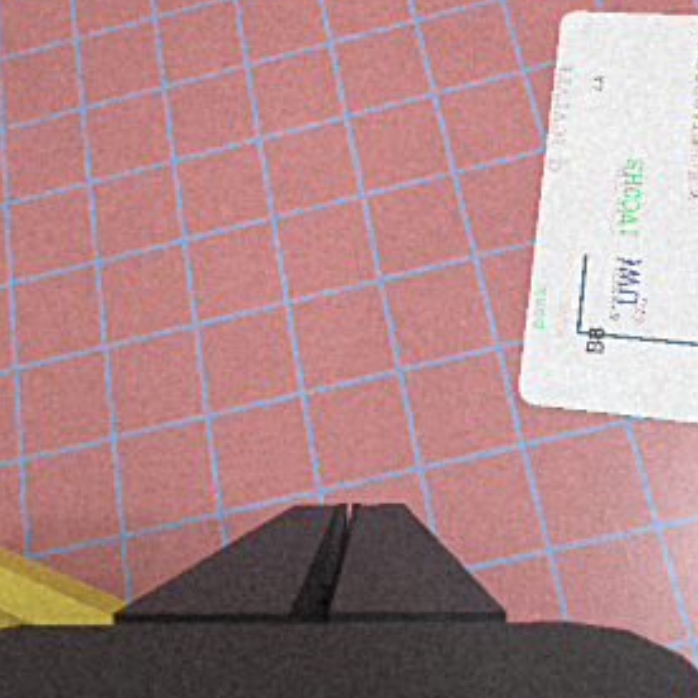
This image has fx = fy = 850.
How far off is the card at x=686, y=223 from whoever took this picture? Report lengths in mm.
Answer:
Roughly 159 mm.
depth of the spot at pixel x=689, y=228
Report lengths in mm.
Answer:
Roughly 158 mm.
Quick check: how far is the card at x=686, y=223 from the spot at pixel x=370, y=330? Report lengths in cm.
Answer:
Roughly 6.4 cm.
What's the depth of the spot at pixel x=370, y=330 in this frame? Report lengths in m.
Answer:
Roughly 0.166 m.
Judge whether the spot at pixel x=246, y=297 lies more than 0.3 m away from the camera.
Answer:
No.
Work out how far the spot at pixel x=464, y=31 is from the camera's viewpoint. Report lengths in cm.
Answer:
Roughly 18.2 cm.
